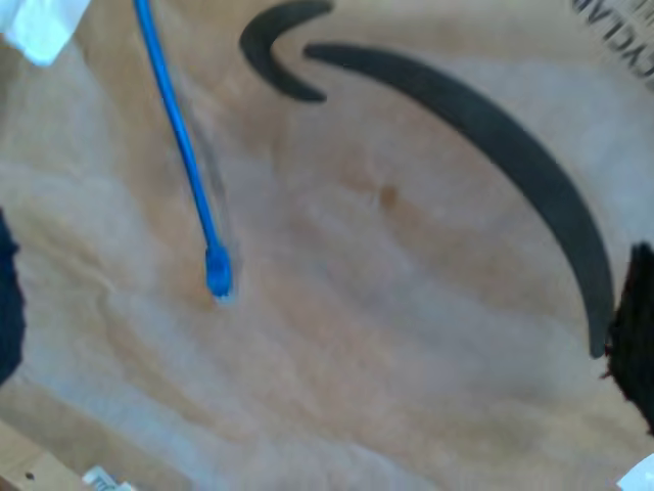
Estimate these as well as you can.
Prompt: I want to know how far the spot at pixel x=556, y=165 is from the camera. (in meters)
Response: 0.342 m

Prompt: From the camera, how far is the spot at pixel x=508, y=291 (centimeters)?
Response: 37.6 cm

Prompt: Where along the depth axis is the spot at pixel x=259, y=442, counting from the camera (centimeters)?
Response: 44.1 cm

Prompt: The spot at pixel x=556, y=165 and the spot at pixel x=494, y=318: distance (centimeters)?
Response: 10.1 cm

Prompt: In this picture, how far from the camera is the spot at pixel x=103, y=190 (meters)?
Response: 0.382 m

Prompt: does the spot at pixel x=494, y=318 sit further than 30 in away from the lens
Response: no

